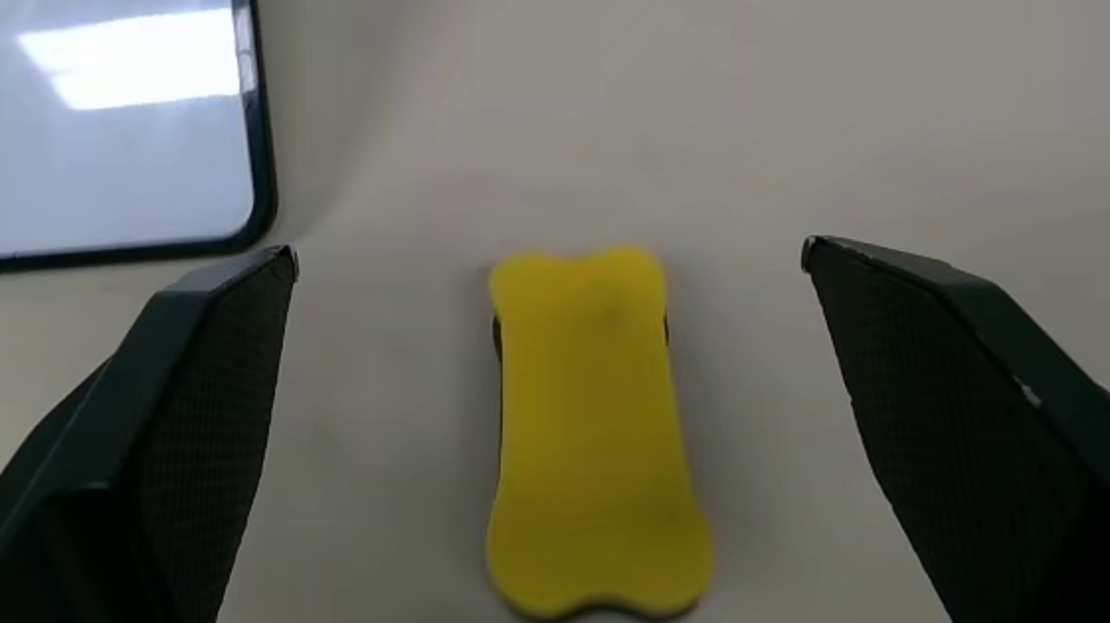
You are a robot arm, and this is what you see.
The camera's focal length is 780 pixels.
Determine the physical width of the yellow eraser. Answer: 33 mm
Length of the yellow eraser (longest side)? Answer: 66 mm
